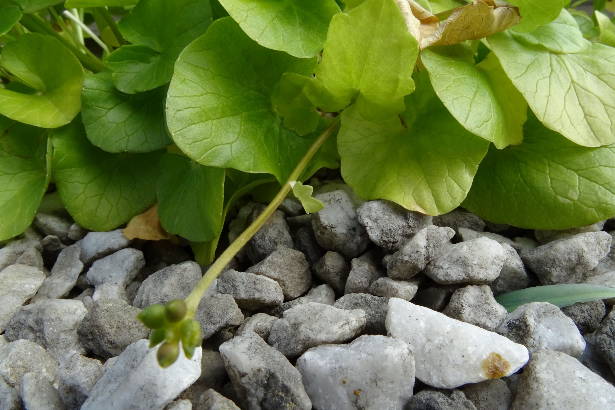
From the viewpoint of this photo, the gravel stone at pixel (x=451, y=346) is 4.8 in away.
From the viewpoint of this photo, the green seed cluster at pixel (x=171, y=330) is 3.8 in away.
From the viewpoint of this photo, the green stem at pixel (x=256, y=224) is 5.4 in away.
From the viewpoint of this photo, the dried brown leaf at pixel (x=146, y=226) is 6.8 in away.
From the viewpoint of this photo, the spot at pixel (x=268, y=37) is 5.7 in away.
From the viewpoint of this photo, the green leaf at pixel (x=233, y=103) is 6.0 in away.
